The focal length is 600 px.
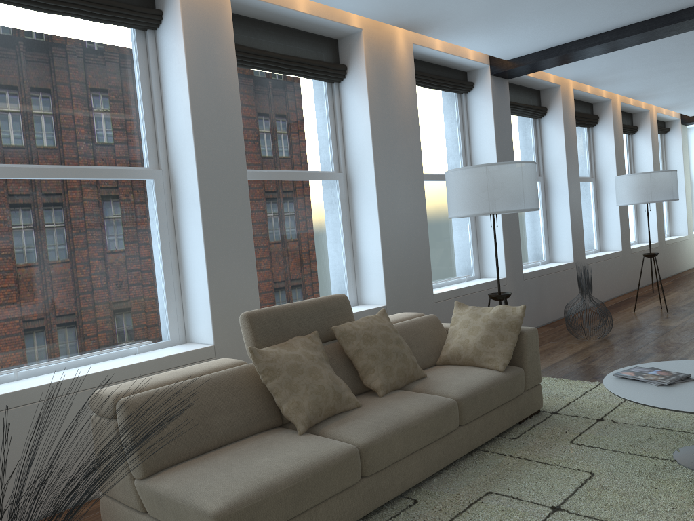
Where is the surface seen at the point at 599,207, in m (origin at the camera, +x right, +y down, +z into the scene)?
(3.98, -0.83, 9.48)

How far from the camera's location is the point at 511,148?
22.4 feet

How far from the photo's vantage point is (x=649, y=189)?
23.4 feet

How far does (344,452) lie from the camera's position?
2613 mm

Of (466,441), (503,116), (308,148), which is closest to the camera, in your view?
(466,441)

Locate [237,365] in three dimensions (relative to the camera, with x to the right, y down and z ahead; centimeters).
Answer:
(-57, 55, 311)

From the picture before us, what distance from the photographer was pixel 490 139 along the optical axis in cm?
662

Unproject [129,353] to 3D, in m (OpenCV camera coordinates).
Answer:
(-1.37, 0.58, 3.78)

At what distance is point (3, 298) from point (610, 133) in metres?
8.70

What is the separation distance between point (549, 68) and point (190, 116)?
4.75 m

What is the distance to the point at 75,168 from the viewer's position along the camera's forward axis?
358cm

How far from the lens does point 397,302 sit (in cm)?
524

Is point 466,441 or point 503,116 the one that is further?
point 503,116

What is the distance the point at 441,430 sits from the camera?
3.11 metres

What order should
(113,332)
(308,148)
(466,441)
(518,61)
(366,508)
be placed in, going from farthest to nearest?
(518,61) → (308,148) → (113,332) → (466,441) → (366,508)

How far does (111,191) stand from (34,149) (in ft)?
1.58

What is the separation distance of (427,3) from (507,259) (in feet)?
10.1

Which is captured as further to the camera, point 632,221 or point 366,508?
point 632,221

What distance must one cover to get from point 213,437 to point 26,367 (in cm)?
131

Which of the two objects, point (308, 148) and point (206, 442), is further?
point (308, 148)

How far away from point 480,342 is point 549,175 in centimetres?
496

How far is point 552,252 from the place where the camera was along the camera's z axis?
26.8 feet

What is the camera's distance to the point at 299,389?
294cm
